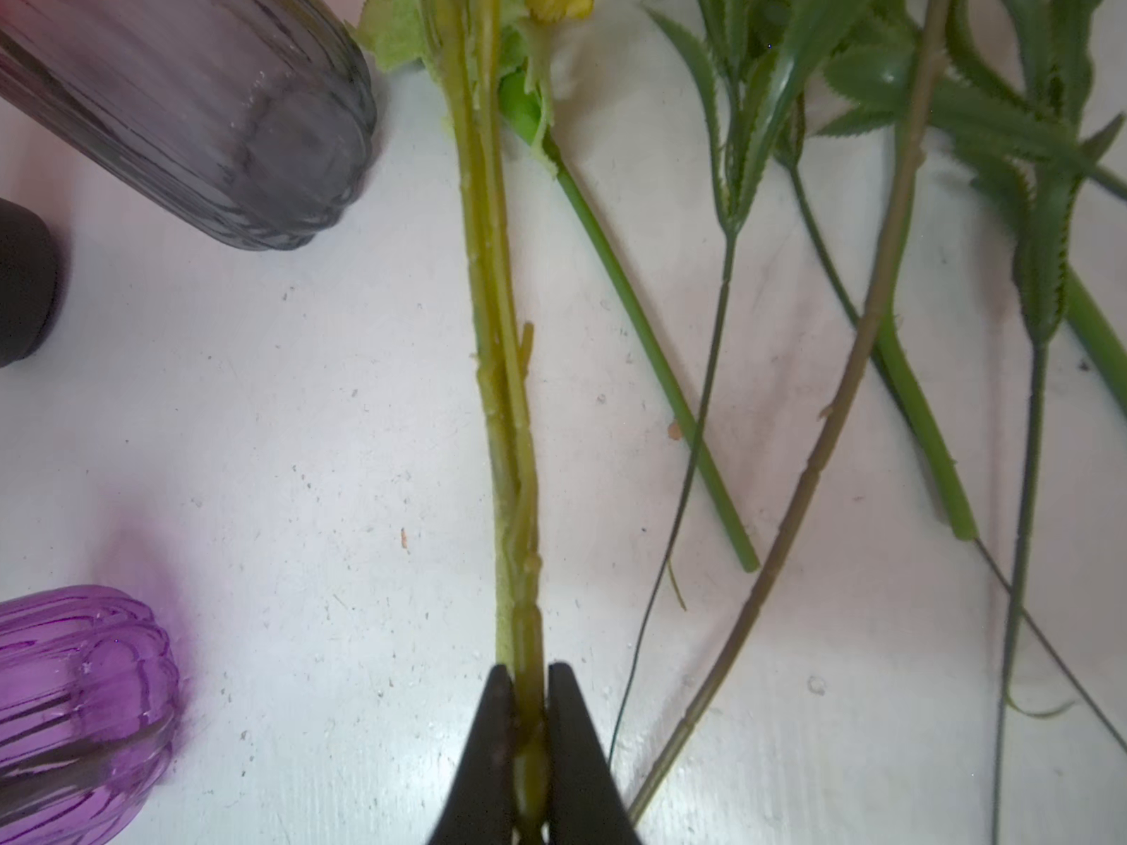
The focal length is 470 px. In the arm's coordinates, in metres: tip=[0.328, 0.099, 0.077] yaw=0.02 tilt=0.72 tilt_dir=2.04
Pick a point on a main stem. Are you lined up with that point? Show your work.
Main stem: pixel (1041, 346)
Spot straight below the gripper: (600, 618)
Error right in the image ≈ 0.112 m
Error up in the image ≈ 0.070 m
Image right, in the arm's axes = (cos(yaw), sin(yaw)) = (cos(0.02), sin(0.02)) = (1.000, 0.020)
Image up, in the arm's axes = (-sin(yaw), cos(yaw)) = (-0.020, 1.000)
Move = error right × image right + error up × image up = 0.112 × (1.000, 0.020) + 0.070 × (-0.020, 1.000) = (0.111, 0.072) m
Goal = tip + move = (0.328, 0.099) + (0.111, 0.072) = (0.439, 0.171) m
Distance to move = √(0.111² + 0.072²) = 0.132 m
Lined up (within 0.02 m)? 0.132 ≥ 0.02, so no
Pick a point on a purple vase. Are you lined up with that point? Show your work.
Purple vase: pixel (25, 696)
Spot straight below the gripper: (600, 618)
Error right in the image ≈ -0.219 m
Error up in the image ≈ -0.036 m
Image right, in the arm's axes = (cos(yaw), sin(yaw)) = (cos(0.02), sin(0.02)) = (1.000, 0.020)
Image up, in the arm's axes = (-sin(yaw), cos(yaw)) = (-0.020, 1.000)
Move = error right × image right + error up × image up = -0.219 × (1.000, 0.020) + (-0.036) × (-0.020, 1.000) = (-0.218, -0.040) m
Goal = tip + move = (0.328, 0.099) + (-0.218, -0.040) = (0.110, 0.059) m
Distance to move = √((-0.218)² + (-0.040)²) = 0.222 m
Lined up (within 0.02 m)? 0.222 ≥ 0.02, so no
